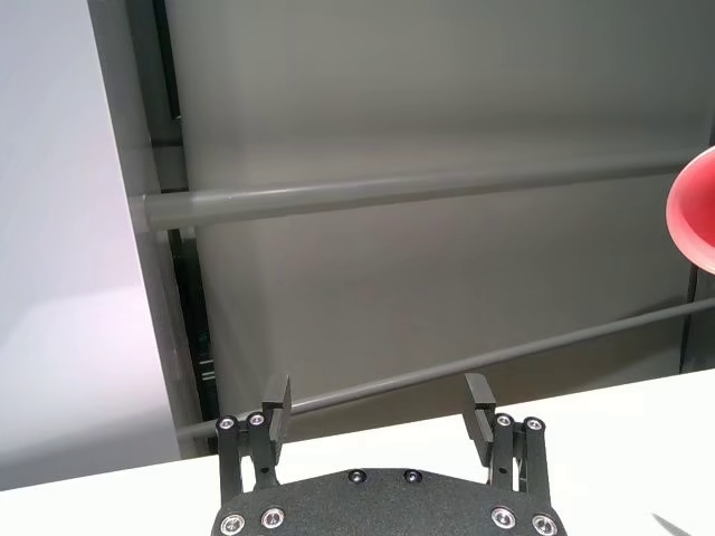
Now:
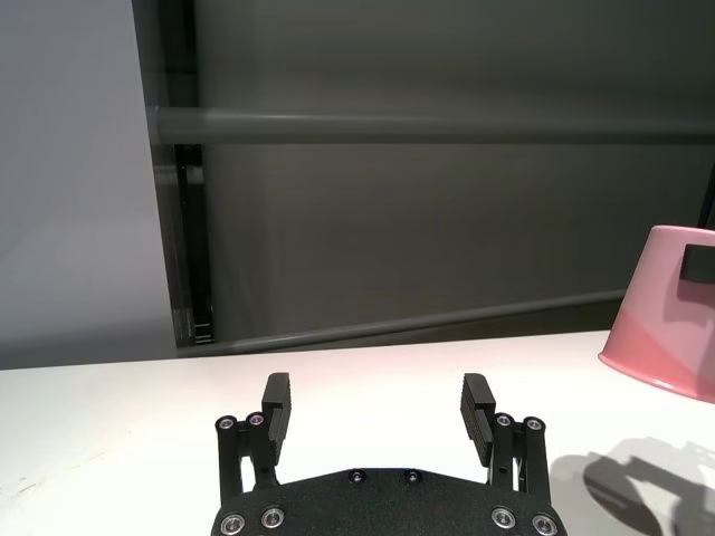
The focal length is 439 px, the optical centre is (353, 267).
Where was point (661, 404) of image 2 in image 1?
[687, 480]
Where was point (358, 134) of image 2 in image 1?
[347, 202]
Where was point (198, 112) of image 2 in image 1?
[185, 196]
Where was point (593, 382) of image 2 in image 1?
[611, 456]
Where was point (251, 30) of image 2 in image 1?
[235, 104]
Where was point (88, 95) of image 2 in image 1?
[73, 206]
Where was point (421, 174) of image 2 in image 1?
[415, 225]
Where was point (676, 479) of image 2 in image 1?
out of view
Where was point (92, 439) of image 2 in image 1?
out of view
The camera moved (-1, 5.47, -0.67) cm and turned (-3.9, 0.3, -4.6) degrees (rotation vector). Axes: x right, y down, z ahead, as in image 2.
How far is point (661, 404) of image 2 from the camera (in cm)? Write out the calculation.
Match in image 1: (687, 480)
Lens distortion: small
With the camera's turn undone = (687, 480) rotated by (3.9, -0.3, 4.6) degrees = (657, 468)
Shift in y = 468 - 404 = 64 px
Pixels from centre = 468 - 267 = 201 px
Depth = (focal length · move down - pixels from centre · move ahead) / shift = (439 · 5.47 - 201 · (-0.67)) / 64 = (2401.33 - (-134.67)) / 64 = 2536 / 64 = 39.6 cm
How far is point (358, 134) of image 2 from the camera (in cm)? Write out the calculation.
Match in image 1: (347, 202)
Lens distortion: small
With the camera's turn undone = (347, 202) rotated by (3.9, -0.3, 4.6) degrees = (351, 171)
Shift in y = 171 - 134 = 37 px
Pixels from centre = 171 - 267 = -96 px
Depth = (focal length · move down - pixels from centre · move ahead) / shift = (439 · 5.47 - (-96) · (-0.67)) / 37 = (2401.33 - 64.32) / 37 = 2337.01 / 37 = 63.2 cm
